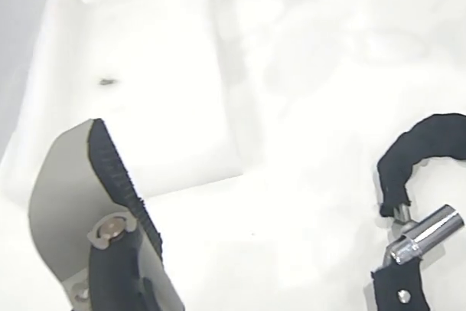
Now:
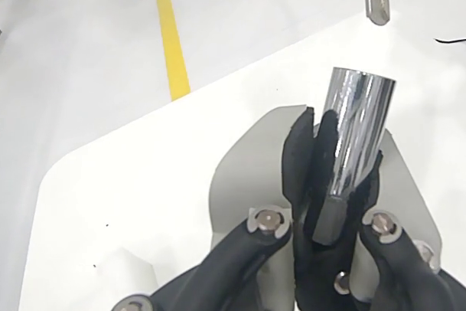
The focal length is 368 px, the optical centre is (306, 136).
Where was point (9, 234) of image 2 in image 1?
[38, 15]
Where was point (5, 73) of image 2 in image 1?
out of view
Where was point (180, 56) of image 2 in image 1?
out of view
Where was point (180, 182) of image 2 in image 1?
out of view
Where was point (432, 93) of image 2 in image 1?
out of view
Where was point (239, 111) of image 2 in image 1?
out of view
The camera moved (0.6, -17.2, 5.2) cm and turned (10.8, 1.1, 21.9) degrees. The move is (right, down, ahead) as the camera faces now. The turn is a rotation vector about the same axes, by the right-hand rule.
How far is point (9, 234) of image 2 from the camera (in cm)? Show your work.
Same point in image 1: (38, 15)
Lens distortion: too large to triangulate
Depth ≈ 145.4 cm
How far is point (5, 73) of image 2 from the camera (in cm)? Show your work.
Same point in image 1: out of view, so can't triangulate
Depth ≈ 256.9 cm
